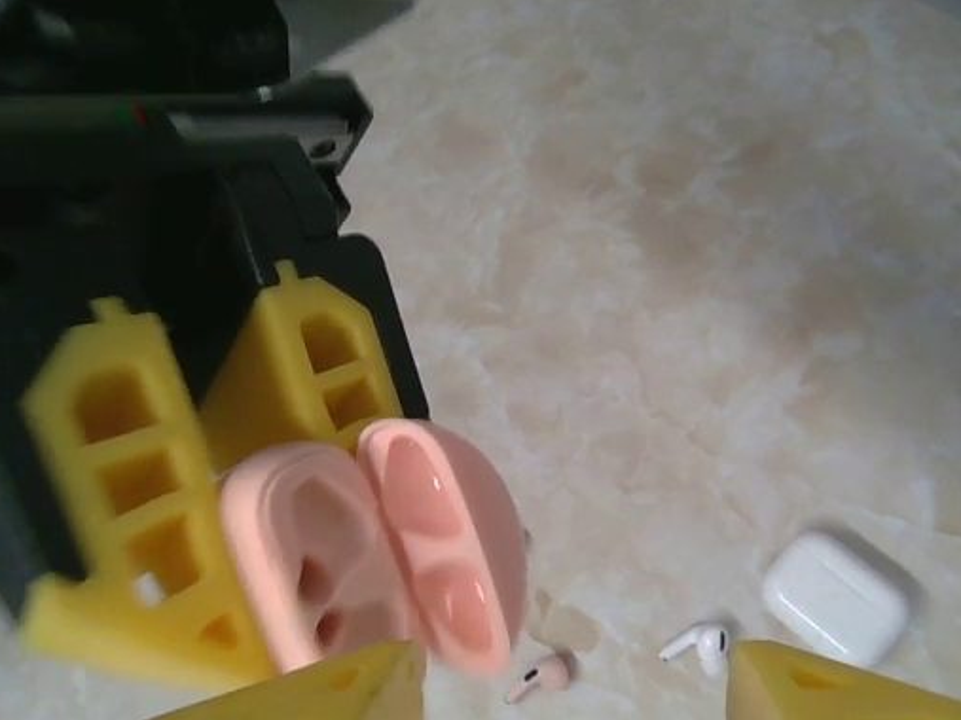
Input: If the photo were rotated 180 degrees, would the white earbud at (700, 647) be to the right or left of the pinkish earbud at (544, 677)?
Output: Left
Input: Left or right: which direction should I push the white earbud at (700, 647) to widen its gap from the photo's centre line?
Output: Right
